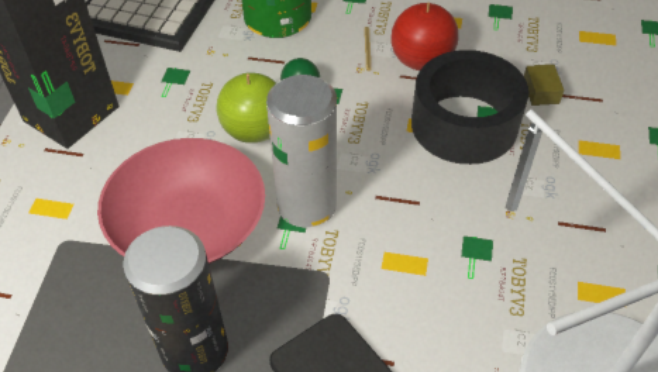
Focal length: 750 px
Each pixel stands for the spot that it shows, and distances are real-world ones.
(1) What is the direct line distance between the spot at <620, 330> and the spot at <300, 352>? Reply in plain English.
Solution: They're about 24.5 centimeters apart.
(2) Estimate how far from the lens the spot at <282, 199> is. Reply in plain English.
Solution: Around 63.1 centimeters.
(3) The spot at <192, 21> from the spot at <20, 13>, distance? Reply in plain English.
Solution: The distance is about 23.6 centimeters.
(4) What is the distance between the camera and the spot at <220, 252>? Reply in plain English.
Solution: I'd estimate 61.7 centimeters.
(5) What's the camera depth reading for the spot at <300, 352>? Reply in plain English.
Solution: 56.5 centimeters or so.
